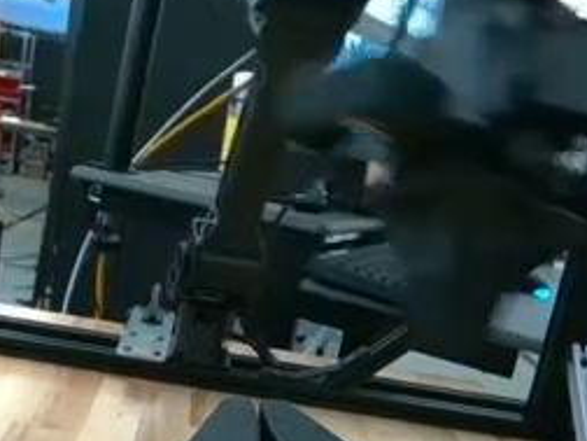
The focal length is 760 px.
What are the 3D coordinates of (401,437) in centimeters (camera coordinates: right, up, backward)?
(9.7, -19.7, -68.8)

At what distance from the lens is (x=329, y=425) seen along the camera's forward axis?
68.1 cm

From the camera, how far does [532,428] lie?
76.5 centimetres

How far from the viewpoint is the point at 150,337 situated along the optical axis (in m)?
0.77

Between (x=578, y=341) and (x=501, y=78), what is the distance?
0.52m

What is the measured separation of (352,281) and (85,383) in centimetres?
40.8

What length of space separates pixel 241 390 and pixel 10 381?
0.22 meters

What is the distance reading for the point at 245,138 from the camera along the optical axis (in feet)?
2.21

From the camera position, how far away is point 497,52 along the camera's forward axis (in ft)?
1.00

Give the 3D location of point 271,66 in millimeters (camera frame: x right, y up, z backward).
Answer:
(-20, 124, -631)

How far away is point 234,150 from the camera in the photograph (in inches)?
27.06

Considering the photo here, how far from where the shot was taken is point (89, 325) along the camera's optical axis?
0.79 m

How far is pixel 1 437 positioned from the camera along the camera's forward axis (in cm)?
53.0

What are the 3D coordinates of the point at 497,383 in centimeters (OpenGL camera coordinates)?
(22.7, -18.5, -87.5)

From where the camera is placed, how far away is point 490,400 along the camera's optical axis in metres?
0.80
